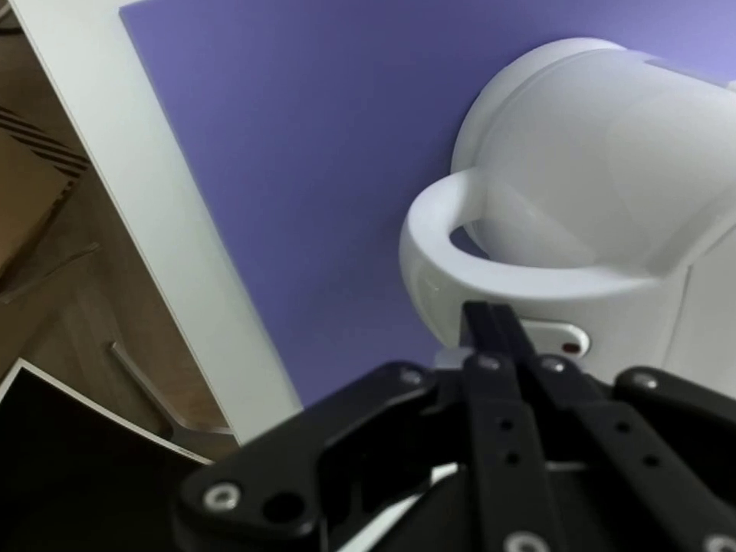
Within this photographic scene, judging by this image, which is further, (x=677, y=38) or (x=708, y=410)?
(x=677, y=38)

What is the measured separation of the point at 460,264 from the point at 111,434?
1.06m

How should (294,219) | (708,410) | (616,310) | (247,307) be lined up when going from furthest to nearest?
(247,307), (294,219), (616,310), (708,410)

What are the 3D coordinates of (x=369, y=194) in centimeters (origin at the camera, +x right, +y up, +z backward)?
(0.1, 4.7, -32.3)

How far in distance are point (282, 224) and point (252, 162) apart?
39 mm

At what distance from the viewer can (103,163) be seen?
0.30 m

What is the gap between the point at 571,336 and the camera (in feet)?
0.55

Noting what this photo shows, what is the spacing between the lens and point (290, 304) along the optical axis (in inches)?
13.77

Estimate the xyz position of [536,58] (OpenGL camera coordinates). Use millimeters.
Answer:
(88, 114, -292)

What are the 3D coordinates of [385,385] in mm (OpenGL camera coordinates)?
(4, -23, -116)

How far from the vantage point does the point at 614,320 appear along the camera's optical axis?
16.6cm

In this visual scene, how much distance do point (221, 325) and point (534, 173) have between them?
21.1 centimetres

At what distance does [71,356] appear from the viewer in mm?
1132

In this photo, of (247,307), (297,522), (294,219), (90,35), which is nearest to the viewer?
(297,522)

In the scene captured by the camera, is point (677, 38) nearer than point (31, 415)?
Yes

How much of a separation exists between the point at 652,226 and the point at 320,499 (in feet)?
0.44

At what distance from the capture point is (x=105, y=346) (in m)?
1.14

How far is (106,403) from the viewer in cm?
119.4

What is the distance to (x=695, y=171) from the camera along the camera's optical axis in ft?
0.55

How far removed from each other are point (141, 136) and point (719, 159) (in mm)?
258

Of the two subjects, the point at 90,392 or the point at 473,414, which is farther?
the point at 90,392

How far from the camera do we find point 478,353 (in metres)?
0.13

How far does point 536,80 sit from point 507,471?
0.766ft
